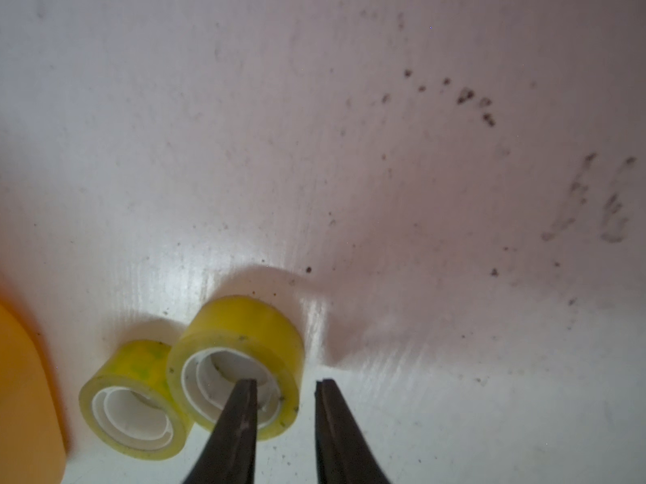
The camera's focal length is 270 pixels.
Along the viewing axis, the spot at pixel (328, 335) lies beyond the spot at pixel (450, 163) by 2.4 cm.
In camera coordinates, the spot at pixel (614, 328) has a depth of 9.1 cm.
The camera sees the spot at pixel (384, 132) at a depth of 7.4 cm.
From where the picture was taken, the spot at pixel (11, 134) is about 7.7 cm away.
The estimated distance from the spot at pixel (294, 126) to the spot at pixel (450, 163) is 4.3 cm.
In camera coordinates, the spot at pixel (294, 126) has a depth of 7.4 cm.
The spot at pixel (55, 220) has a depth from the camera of 8.8 cm.
